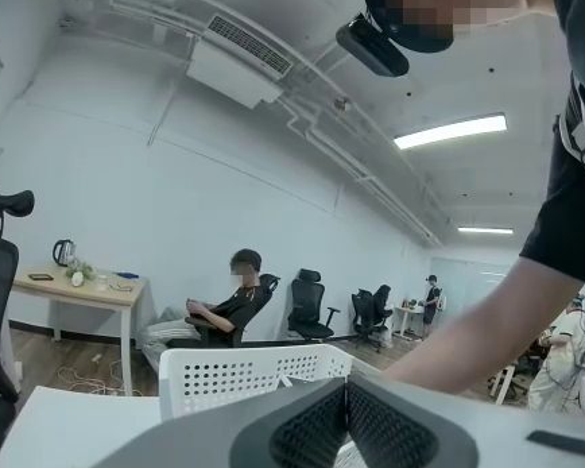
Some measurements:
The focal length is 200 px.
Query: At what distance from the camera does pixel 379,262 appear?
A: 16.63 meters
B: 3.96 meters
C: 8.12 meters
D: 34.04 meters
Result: B
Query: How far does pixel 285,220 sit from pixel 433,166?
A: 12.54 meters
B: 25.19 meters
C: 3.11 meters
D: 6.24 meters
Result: C
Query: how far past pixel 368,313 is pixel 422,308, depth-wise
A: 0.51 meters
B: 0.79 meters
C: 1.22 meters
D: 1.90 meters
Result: C
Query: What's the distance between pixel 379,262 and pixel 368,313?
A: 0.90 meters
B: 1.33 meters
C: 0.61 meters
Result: B
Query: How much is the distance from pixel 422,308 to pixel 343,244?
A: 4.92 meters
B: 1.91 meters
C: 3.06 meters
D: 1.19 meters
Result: C
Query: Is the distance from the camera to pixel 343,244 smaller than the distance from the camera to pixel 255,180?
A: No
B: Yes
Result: A
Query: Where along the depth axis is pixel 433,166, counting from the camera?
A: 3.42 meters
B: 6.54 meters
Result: A
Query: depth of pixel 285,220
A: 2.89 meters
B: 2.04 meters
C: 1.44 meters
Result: A
